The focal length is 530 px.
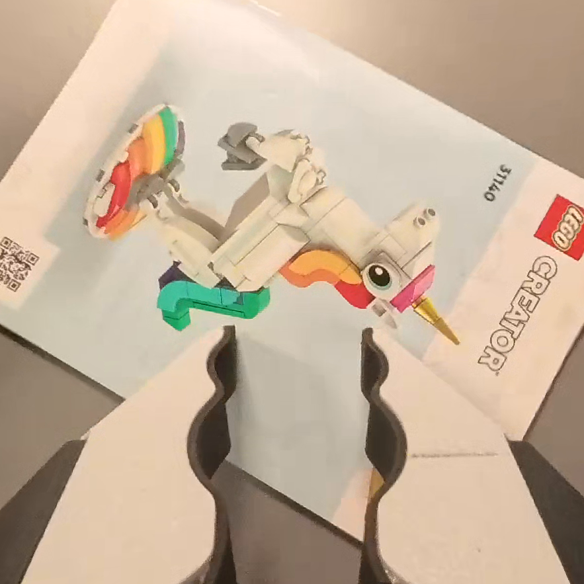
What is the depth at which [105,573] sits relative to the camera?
0.066m

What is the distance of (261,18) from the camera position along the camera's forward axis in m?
0.189

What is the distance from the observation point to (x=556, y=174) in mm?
172

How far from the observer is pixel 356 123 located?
17.8 centimetres

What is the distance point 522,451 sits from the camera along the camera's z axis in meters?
0.088

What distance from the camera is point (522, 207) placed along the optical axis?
0.554 feet

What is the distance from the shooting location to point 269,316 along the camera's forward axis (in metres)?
0.159

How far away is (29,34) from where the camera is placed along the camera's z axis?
0.188 metres
